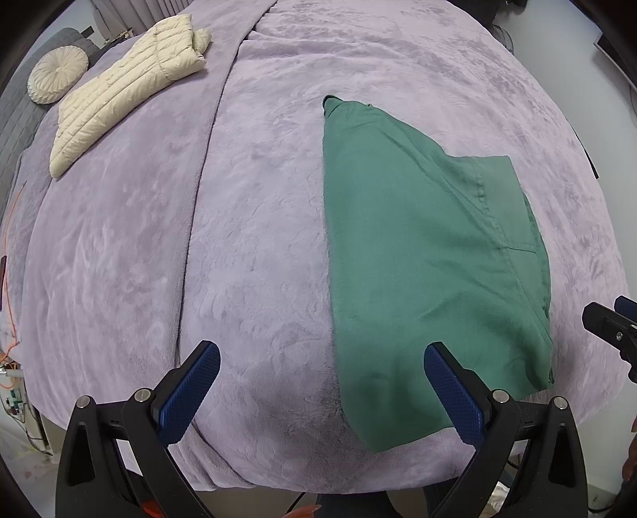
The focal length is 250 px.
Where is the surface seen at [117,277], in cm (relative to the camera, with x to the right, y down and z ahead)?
(-24.5, 1.1, 22.0)

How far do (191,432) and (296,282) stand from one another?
0.198 metres

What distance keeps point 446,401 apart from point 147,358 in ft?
0.849

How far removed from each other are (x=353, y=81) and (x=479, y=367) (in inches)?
15.69

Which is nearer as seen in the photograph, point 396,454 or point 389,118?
point 396,454

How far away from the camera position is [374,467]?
0.561ft

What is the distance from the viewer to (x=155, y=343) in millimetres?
199

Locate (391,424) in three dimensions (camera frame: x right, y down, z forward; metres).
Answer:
(0.059, 0.129, 0.166)

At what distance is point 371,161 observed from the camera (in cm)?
21.5

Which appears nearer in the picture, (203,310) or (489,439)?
(489,439)

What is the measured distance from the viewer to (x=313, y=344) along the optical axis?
0.679ft

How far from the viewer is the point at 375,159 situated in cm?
21.5

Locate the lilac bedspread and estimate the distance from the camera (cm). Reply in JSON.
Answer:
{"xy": [247, 223], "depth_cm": 23.7}

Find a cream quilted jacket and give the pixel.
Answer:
[127, 87]

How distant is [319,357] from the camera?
0.203m

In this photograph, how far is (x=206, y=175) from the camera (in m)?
0.249

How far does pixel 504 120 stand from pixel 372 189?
0.324 m

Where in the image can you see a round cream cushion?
[57, 74]

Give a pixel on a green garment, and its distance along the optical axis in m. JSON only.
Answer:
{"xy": [421, 255], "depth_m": 0.196}

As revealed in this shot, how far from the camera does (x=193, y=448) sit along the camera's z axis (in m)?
0.184

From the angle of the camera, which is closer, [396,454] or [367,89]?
[396,454]
